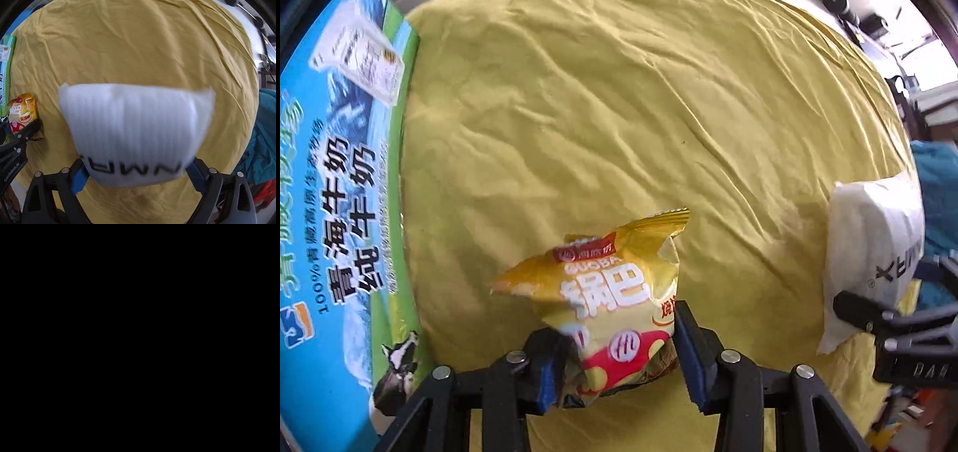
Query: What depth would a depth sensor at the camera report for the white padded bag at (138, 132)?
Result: about 2.6 inches
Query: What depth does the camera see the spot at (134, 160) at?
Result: about 2.7 inches
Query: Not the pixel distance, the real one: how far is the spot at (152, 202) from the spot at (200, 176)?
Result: about 5.6 inches
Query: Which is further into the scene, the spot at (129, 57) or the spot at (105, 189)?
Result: the spot at (105, 189)
